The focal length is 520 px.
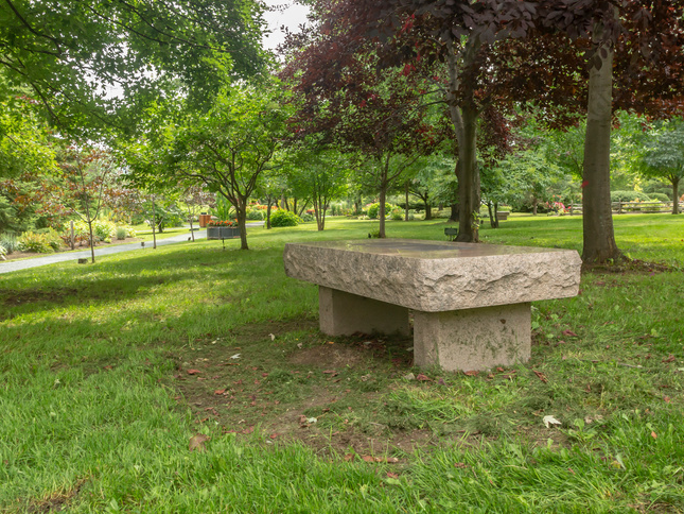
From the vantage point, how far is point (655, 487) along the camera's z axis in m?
2.07

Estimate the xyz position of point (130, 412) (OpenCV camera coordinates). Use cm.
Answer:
(-129, 96, 320)

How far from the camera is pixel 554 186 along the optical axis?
40.7 m

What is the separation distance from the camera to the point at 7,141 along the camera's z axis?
38.5ft

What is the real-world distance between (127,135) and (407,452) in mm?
8627

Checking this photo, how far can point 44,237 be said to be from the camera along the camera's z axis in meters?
20.7

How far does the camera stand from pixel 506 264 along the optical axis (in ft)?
11.2

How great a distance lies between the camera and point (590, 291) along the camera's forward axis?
5974 millimetres

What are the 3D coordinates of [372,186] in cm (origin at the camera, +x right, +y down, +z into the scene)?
(106, -239, 1793)

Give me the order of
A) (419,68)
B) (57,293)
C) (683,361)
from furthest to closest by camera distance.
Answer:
(419,68) → (57,293) → (683,361)

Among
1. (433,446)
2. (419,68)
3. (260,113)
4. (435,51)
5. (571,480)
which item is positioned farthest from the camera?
(260,113)

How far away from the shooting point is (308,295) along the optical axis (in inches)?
277

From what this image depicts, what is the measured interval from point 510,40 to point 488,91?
865 mm

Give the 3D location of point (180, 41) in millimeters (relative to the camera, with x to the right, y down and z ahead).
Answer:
(-2553, -3399, 8427)

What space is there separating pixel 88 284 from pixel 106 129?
276 centimetres

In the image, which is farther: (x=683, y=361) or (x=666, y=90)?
(x=666, y=90)

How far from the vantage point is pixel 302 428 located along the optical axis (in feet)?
9.69

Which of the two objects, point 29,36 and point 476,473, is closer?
point 476,473

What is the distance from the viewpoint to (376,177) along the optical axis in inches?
693

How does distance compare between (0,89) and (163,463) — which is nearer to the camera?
(163,463)

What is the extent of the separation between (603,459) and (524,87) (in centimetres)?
671

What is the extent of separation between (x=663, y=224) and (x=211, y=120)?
14743 millimetres

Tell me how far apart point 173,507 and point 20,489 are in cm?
77
